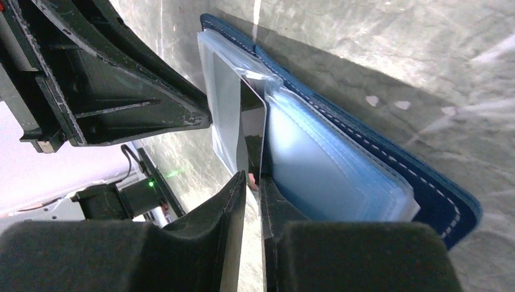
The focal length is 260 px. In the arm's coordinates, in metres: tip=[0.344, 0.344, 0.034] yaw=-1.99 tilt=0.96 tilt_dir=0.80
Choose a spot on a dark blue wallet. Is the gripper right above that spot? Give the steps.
Dark blue wallet: pixel (451, 212)
Spot straight below the gripper: (278, 165)
Offset right in the picture ≈ 0.085 m
Offset up in the picture ≈ 0.036 m (measured in the arm's xy plane; from this camera angle, the point appears below the landing spot)
Picture right, in the arm's axes = (cos(yaw), sin(yaw)) = (cos(-1.99), sin(-1.99)) = (-0.407, -0.913)
Picture up, in the arm's axes = (-sin(yaw), cos(yaw)) = (0.913, -0.407)
Move = offset right × picture right + offset up × picture up = 0.085 × (-0.407, -0.913) + 0.036 × (0.913, -0.407) = (-0.002, -0.092) m
New position = tip + move = (0.344, 0.344) + (-0.002, -0.092) = (0.342, 0.252) m
Distance to move = √((-0.002)² + (-0.092)²) = 0.092 m
Lined up (within 0.02 m)? 0.092 ≥ 0.02, so no
